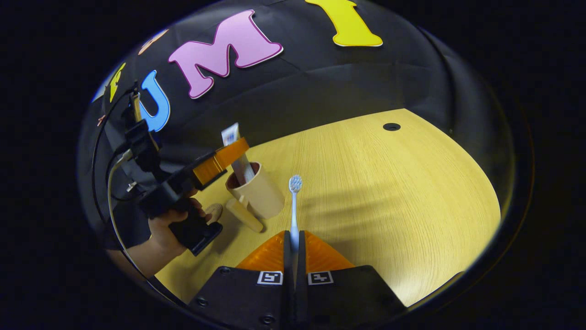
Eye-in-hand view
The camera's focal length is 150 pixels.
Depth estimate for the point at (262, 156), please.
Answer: about 49.6 centimetres
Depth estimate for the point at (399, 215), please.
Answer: about 16.3 centimetres
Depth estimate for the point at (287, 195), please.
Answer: about 30.0 centimetres
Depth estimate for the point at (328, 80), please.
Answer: about 35.9 centimetres
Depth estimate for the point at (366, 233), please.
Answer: about 16.9 centimetres
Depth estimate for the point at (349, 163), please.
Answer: about 29.8 centimetres
